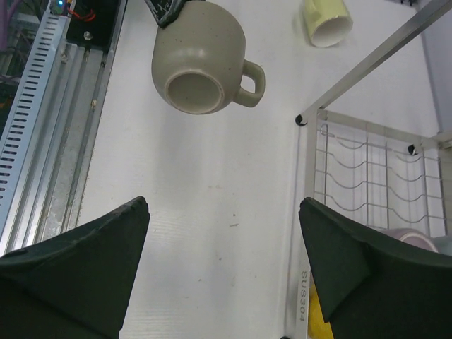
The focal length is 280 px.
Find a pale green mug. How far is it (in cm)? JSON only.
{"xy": [328, 21], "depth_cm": 55.4}
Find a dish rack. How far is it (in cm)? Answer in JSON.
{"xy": [385, 176], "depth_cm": 53.9}
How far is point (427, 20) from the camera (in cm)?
28.1
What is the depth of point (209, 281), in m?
0.411
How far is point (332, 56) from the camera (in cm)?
60.3
